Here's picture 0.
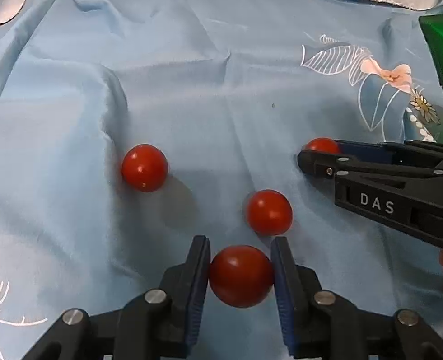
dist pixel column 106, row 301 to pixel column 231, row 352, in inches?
The actual distance between pixel column 106, row 301 and pixel column 231, row 352 is close to 2.9 inches.
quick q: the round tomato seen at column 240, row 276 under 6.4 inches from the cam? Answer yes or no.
yes
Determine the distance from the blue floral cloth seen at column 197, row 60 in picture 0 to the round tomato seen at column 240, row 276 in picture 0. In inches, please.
The distance separating the blue floral cloth seen at column 197, row 60 in picture 0 and the round tomato seen at column 240, row 276 in picture 0 is roughly 7.4 inches.
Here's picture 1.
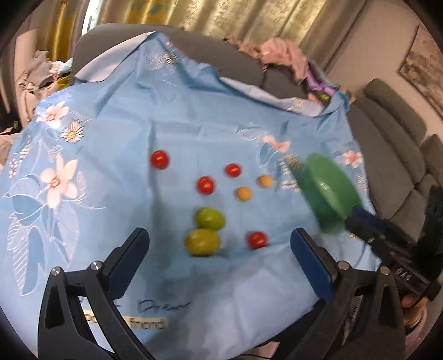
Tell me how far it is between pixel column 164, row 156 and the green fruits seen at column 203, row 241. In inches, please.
The green fruits seen at column 203, row 241 lie at a distance from pixel column 164, row 156 of about 5.9 inches.
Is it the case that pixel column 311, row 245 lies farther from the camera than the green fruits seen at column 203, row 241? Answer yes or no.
no
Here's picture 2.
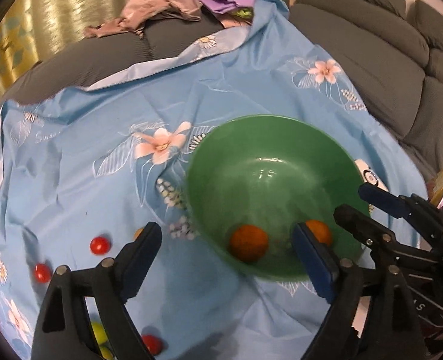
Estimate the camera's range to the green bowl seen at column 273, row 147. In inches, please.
Looking through the camera, the green bowl seen at column 273, row 147 is about 10.5 inches away.
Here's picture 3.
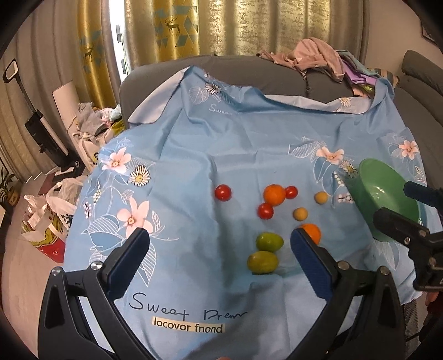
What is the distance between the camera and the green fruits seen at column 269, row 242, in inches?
The distance between the camera and the green fruits seen at column 269, row 242 comes out to 9.3 inches.
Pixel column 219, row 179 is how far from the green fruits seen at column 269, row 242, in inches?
The Euclidean distance from the green fruits seen at column 269, row 242 to pixel column 219, row 179 measures 6.8 inches.
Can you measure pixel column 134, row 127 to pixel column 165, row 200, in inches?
A straight line from pixel column 134, row 127 to pixel column 165, row 200 would be 16.5 inches long.
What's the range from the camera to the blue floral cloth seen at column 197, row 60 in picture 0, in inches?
The blue floral cloth seen at column 197, row 60 in picture 0 has a depth from the camera of 8.8 inches.
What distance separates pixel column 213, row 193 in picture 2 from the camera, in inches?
Seen from the camera, pixel column 213, row 193 in picture 2 lies at a depth of 9.4 inches.
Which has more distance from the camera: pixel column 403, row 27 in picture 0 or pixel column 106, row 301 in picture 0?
Looking at pixel column 106, row 301 in picture 0 and pixel column 403, row 27 in picture 0, the one further back is pixel column 403, row 27 in picture 0.
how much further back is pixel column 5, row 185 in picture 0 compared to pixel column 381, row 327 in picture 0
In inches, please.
From the camera, pixel column 5, row 185 in picture 0 is more distant than pixel column 381, row 327 in picture 0 by 3.9 inches.
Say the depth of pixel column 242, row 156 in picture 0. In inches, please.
Relative to the camera, pixel column 242, row 156 in picture 0 sits at a depth of 8.3 inches.
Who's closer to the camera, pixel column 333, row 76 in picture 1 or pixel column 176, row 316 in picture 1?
Of the two, pixel column 333, row 76 in picture 1 and pixel column 176, row 316 in picture 1, the one nearest the camera is pixel column 176, row 316 in picture 1.
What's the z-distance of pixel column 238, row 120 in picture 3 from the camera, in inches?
The depth at pixel column 238, row 120 in picture 3 is 21.0 inches.
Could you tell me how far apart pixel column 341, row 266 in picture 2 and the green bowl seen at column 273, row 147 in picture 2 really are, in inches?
Straight-line distance, pixel column 341, row 266 in picture 2 to the green bowl seen at column 273, row 147 in picture 2: 8.8 inches.
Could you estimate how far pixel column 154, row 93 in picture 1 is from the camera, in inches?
Seen from the camera, pixel column 154, row 93 in picture 1 lies at a depth of 15.0 inches.
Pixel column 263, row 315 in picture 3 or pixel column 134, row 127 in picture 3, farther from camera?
Between pixel column 263, row 315 in picture 3 and pixel column 134, row 127 in picture 3, the one lying at greater depth is pixel column 134, row 127 in picture 3.
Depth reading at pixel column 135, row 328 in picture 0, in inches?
The distance between the camera and pixel column 135, row 328 in picture 0 comes out to 2.5 inches.
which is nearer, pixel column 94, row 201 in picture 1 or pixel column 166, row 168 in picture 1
The nearer to the camera, of pixel column 94, row 201 in picture 1 and pixel column 166, row 168 in picture 1, is pixel column 94, row 201 in picture 1.
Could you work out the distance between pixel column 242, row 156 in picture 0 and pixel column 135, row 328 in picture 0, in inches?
Going straight from pixel column 242, row 156 in picture 0 to pixel column 135, row 328 in picture 0 covers 6.4 inches.
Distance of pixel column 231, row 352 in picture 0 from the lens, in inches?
Pixel column 231, row 352 in picture 0 lies at roughly 5.3 inches from the camera.
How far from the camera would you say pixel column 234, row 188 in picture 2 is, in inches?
Pixel column 234, row 188 in picture 2 sits 10.0 inches from the camera.
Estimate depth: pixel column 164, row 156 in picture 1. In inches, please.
Measured from the camera, pixel column 164, row 156 in picture 1 is 10.3 inches away.
